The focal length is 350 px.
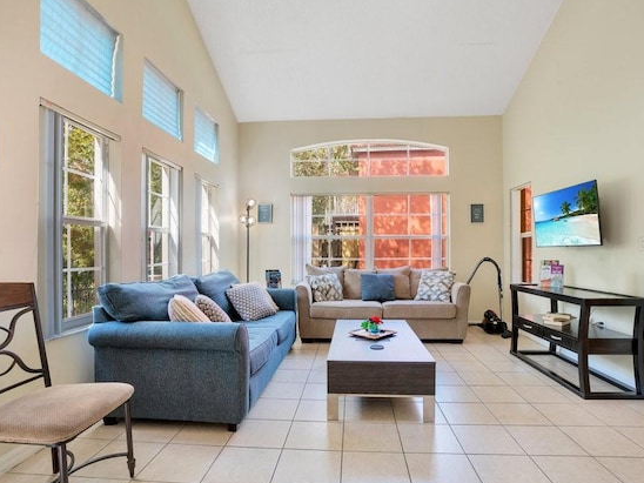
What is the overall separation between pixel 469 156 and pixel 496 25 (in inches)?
69.5

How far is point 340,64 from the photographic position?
4.37 m

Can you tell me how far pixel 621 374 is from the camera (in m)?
2.85

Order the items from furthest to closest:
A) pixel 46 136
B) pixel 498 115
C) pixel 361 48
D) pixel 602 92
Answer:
1. pixel 498 115
2. pixel 361 48
3. pixel 602 92
4. pixel 46 136

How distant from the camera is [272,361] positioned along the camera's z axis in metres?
2.94

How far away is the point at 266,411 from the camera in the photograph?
248cm

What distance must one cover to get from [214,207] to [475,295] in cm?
391

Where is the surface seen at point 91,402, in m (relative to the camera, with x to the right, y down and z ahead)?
(-1.00, 0.70, 1.56)

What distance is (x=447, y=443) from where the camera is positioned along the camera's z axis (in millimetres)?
2040

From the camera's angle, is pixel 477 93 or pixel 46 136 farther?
pixel 477 93

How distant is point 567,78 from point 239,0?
3476 millimetres

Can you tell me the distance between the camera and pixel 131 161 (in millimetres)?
2960

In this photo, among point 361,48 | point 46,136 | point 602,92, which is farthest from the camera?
point 361,48

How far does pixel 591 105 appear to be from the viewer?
10.5 ft

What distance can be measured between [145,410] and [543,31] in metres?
5.20

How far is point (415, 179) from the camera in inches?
206

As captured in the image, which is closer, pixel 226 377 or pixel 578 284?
pixel 226 377

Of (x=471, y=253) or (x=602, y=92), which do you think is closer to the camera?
(x=602, y=92)

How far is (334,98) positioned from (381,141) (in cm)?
97

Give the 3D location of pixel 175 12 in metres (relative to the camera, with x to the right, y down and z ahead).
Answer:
(-1.47, -2.30, 3.62)

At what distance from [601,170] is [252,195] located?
169 inches

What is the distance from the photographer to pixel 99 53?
2701mm

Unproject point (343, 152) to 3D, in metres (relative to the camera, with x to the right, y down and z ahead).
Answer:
(0.34, -1.37, 5.43)
